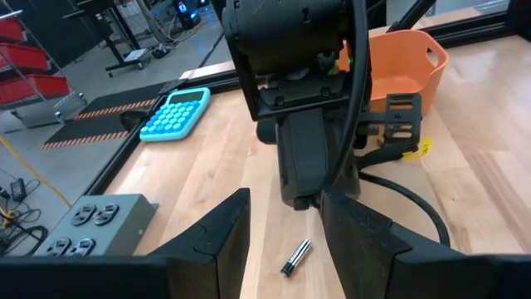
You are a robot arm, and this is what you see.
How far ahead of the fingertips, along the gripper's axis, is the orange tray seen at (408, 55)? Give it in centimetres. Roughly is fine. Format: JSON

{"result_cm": 35}

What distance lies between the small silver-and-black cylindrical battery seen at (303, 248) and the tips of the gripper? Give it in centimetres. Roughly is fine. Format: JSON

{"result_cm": 19}

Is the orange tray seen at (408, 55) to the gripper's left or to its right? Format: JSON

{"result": "right"}

